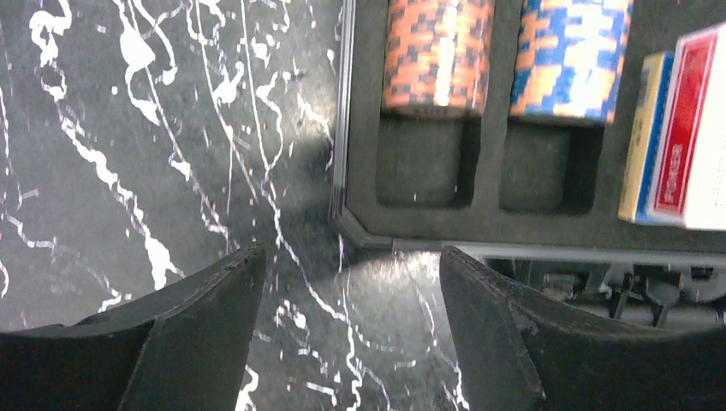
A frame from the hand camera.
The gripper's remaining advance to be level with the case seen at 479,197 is 0.7 in.
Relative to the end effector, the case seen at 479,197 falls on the right.
